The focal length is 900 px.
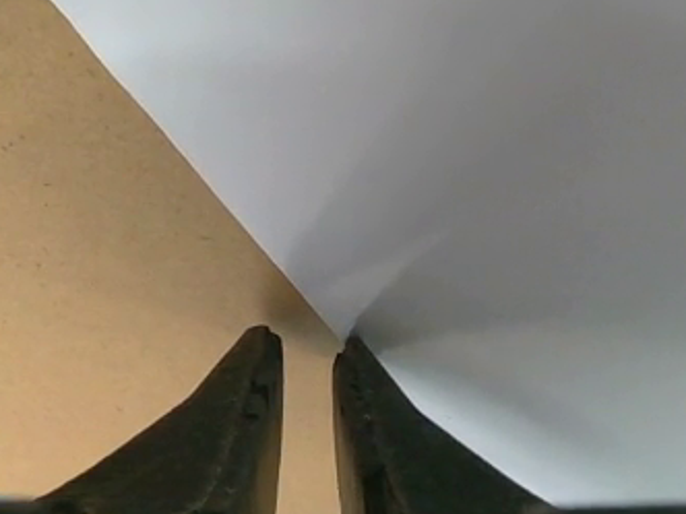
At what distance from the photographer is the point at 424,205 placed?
4.81 inches

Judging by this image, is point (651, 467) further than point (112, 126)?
Yes

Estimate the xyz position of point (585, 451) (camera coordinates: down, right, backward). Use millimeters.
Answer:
(36, 45, -167)

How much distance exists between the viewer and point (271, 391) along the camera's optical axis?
0.124m

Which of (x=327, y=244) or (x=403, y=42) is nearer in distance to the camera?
(x=403, y=42)

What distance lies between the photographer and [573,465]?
17.3 centimetres

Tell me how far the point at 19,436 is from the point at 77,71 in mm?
168

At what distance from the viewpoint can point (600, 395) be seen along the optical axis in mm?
152

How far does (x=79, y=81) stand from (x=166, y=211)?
0.027 m

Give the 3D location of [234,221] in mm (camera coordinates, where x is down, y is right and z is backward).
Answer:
(-5, -16, -130)

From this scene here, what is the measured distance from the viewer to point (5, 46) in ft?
0.354

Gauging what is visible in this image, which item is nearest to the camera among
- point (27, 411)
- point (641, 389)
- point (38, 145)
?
point (38, 145)

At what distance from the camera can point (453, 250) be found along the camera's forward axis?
0.423 feet

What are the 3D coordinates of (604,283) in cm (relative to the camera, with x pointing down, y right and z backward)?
(0.4, 3.7, -12.9)

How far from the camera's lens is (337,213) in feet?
0.413

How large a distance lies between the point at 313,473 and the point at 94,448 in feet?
0.219

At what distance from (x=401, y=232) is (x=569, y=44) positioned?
39 mm

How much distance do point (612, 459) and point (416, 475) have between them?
95 mm

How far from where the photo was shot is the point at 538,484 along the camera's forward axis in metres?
0.181

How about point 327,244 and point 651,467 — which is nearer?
point 327,244

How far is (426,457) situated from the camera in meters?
0.091

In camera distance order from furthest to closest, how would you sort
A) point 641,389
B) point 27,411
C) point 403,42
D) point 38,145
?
1. point 27,411
2. point 641,389
3. point 38,145
4. point 403,42
